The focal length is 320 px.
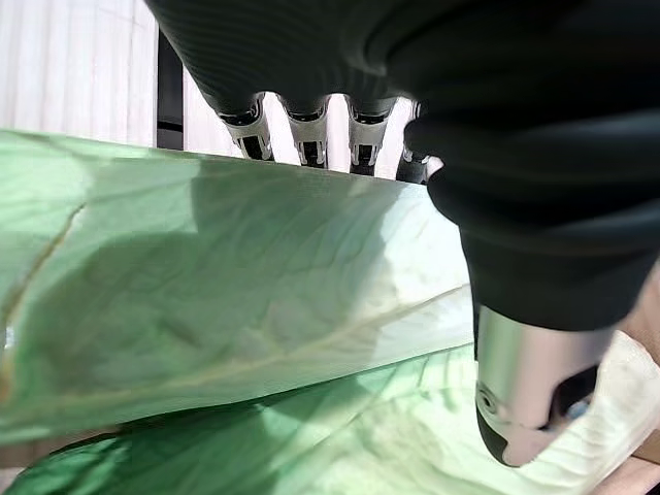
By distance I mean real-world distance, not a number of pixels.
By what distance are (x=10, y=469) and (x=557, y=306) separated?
0.570 feet

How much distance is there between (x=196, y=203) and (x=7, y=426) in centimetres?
9.8

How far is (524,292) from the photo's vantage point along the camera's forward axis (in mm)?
68

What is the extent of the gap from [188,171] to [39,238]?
0.186 feet

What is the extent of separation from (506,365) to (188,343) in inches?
4.14

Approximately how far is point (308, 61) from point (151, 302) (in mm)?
97

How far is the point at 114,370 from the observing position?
11.5 centimetres

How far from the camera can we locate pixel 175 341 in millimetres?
119

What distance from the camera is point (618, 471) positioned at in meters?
0.177

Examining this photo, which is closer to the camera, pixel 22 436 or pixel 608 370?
pixel 22 436

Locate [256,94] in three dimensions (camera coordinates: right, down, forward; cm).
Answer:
(-2.5, -5.4, 10.1)

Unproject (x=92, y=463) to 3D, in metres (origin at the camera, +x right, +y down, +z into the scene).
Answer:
(-0.085, 0.069, 0.112)

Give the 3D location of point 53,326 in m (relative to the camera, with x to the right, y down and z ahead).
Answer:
(-0.097, 0.021, 0.111)

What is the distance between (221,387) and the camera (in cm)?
12.3

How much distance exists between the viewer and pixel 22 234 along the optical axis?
0.113 metres

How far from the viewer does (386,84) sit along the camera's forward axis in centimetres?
7.6

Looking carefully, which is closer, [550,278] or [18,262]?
[550,278]

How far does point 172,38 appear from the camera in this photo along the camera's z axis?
0.072m

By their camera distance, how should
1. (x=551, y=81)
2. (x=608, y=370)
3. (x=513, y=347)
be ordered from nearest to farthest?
1. (x=551, y=81)
2. (x=513, y=347)
3. (x=608, y=370)

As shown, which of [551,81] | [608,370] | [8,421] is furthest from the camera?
[608,370]

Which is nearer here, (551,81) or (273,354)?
(551,81)

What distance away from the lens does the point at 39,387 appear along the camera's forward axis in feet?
0.353
